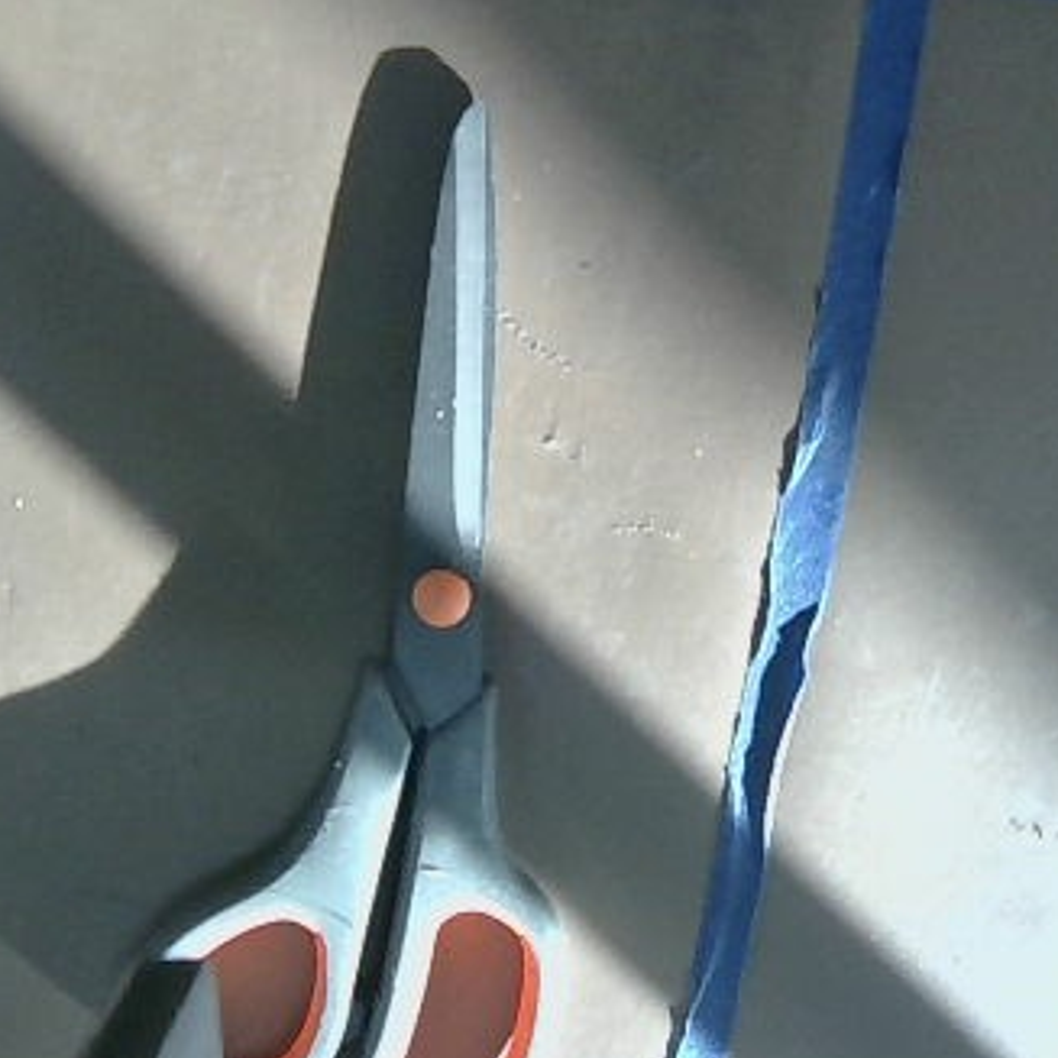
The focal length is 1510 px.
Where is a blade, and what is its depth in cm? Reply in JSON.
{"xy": [438, 639], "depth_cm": 25.8}
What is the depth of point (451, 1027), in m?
0.271
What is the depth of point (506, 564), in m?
0.259
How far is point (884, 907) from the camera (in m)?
0.274
